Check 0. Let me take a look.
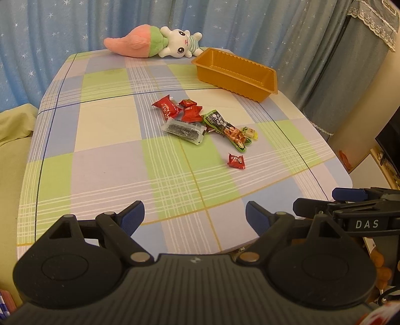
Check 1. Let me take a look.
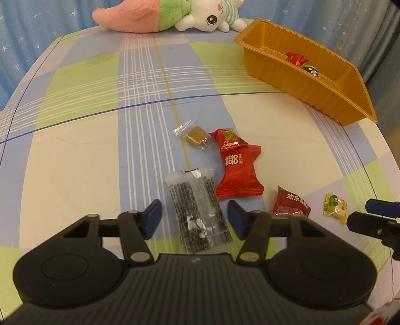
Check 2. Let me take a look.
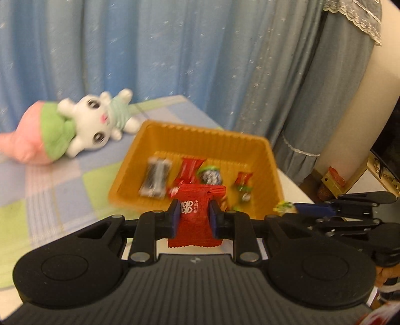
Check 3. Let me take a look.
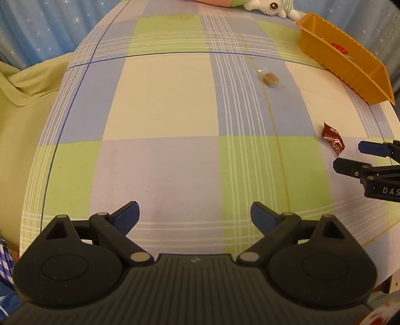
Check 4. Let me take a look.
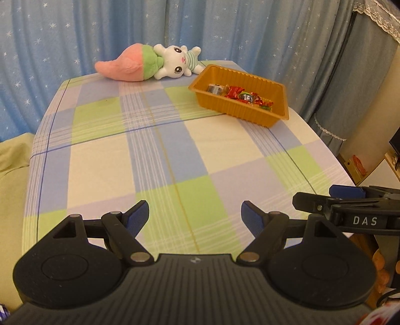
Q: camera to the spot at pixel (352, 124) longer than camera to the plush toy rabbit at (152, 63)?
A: yes
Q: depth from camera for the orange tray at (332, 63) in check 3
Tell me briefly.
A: That's 275 millimeters.
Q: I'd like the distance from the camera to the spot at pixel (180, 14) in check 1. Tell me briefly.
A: I'd estimate 322 millimeters.
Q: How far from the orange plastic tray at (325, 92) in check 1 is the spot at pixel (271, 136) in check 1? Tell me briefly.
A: The distance is about 124 millimeters.
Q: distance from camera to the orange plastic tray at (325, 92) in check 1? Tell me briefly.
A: About 224 millimeters from the camera.
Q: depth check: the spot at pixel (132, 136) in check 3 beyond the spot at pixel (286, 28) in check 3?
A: no
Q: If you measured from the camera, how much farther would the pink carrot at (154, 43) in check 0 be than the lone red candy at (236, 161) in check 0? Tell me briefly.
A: 208 millimeters, approximately.
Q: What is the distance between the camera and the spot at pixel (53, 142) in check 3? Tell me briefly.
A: Approximately 216 millimeters.
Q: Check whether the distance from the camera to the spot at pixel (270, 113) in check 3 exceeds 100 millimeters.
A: yes
